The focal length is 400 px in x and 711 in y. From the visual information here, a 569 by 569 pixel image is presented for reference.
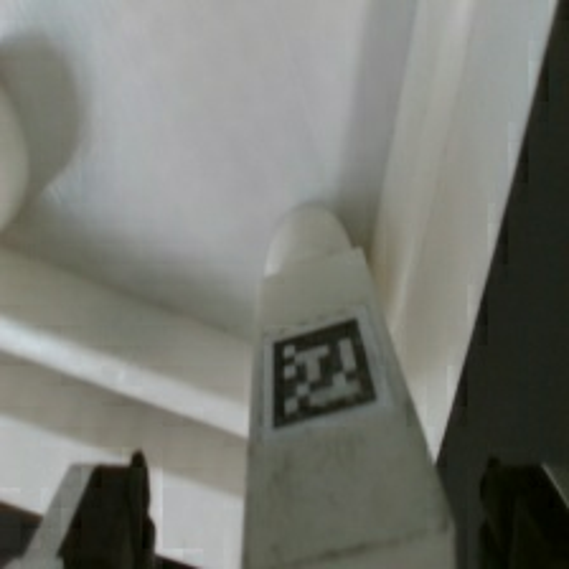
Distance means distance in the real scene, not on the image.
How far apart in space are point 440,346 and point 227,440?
75mm

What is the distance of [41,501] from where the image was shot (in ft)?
0.448

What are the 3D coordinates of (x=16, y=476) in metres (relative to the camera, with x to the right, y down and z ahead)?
(-0.091, 0.037, 0.135)

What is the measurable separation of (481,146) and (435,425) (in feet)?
0.168

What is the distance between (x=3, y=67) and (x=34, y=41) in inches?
0.47

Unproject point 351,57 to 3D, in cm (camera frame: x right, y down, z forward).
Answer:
(2.1, -4.1, 13.2)

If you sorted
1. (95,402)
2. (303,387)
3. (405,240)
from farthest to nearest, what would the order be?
(95,402) → (405,240) → (303,387)

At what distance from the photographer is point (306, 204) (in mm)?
142

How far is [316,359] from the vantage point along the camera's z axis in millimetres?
90

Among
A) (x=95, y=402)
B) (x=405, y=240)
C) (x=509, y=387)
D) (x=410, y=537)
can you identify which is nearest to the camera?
(x=410, y=537)

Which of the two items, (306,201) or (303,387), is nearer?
(303,387)

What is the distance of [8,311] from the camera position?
0.132 meters

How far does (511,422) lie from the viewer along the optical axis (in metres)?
0.166

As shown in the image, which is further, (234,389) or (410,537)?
(234,389)

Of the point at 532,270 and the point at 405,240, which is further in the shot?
the point at 532,270

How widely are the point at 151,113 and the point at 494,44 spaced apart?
0.103 meters

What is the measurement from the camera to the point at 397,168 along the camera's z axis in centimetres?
13.0

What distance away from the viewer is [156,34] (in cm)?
12.9

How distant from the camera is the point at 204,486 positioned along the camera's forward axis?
0.136 m

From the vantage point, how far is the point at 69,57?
13.0 cm

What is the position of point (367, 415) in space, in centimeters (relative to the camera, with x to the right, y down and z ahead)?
(1.5, 1.5, 7.7)

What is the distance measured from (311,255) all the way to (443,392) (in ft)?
0.159
